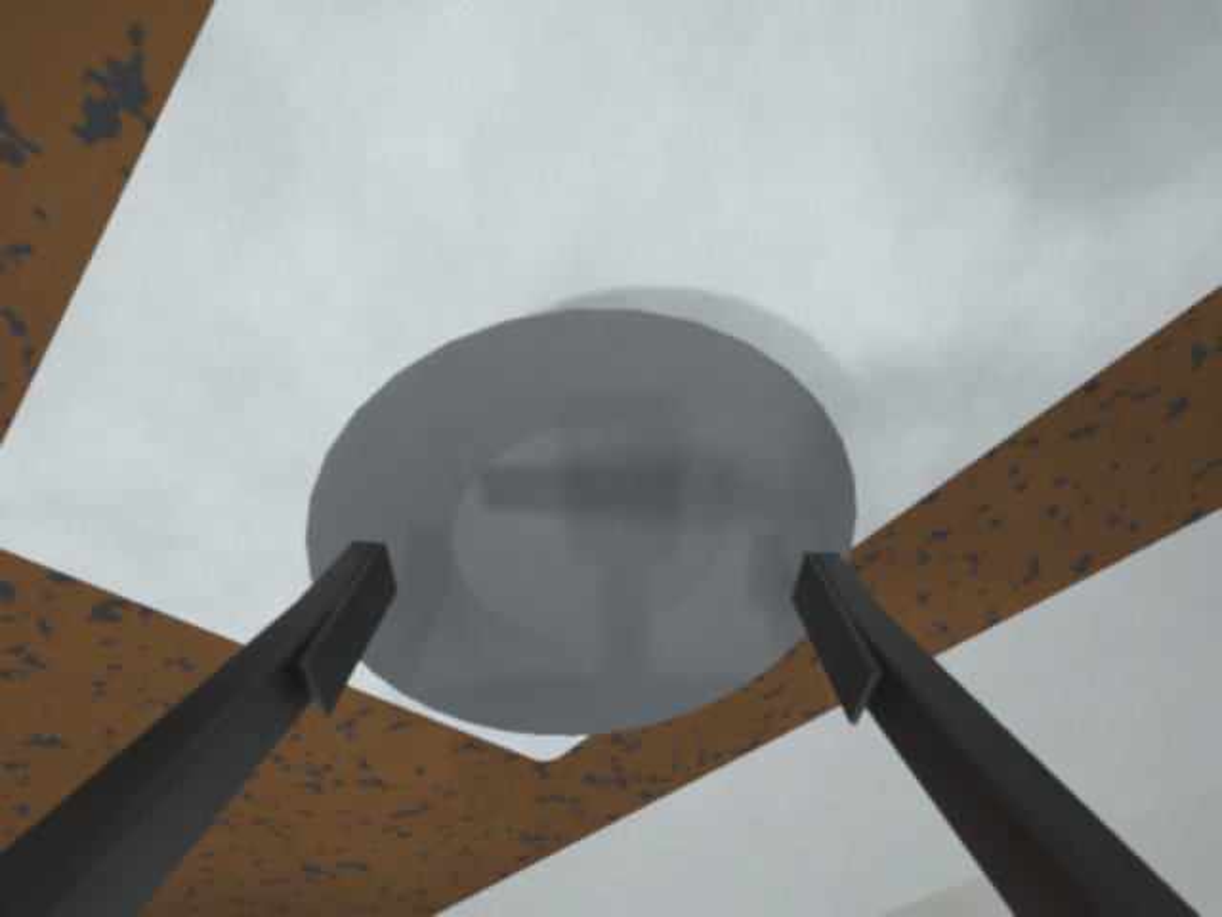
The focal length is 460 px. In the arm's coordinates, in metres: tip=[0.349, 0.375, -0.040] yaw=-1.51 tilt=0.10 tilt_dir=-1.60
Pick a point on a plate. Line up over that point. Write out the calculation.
Plate: pixel (585, 518)
Spot straight below the gripper: (586, 483)
Error right in the picture: about -0.001 m
Error up in the picture: about -0.013 m
Picture right, in the arm's axes = (cos(yaw), sin(yaw)) = (cos(-1.51), sin(-1.51)) = (0.061, -0.998)
Picture up, in the arm's axes = (-sin(yaw), cos(yaw)) = (0.998, 0.061)
Move = error right * picture right + error up * picture up = -0.001 * (0.061, -0.998) + (-0.013) * (0.998, 0.061) = (-0.013, 0.000) m
New position = tip + move = (0.349, 0.375) + (-0.013, 0.000) = (0.336, 0.375) m
Length of the move = sqrt((-0.013)^2 + 0.000^2) = 0.013 m
Lined up before moving (within 0.02 m)? 0.013 < 0.02, so yes
